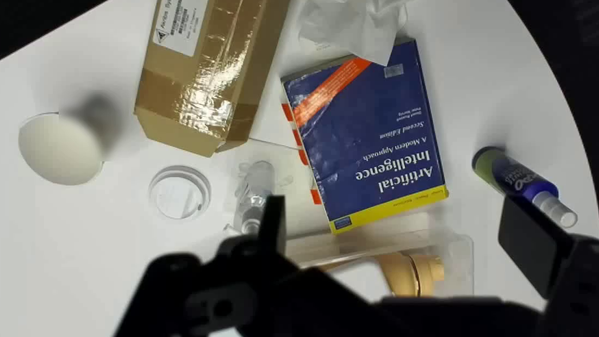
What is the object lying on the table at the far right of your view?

It is a small blue bottle with a clear cap.

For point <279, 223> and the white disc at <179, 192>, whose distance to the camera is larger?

The white disc at <179, 192>

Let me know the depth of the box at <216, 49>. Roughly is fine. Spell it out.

Nineteen inches

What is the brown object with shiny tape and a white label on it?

It is a cardboard box.

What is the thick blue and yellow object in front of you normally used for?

Reading and studying

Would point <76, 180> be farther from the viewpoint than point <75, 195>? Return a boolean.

False

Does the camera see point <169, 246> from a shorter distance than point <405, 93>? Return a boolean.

False

